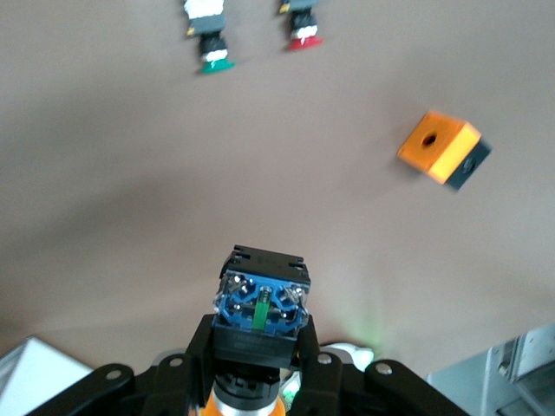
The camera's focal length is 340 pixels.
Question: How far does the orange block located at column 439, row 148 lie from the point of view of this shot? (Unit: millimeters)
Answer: 429

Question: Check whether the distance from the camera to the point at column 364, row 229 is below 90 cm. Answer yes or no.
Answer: Yes.

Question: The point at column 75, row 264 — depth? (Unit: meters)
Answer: 0.444

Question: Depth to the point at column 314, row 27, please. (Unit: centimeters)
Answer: 35.9

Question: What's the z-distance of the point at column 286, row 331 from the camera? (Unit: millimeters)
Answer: 142

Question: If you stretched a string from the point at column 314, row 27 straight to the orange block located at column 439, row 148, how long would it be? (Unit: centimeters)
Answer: 21.7

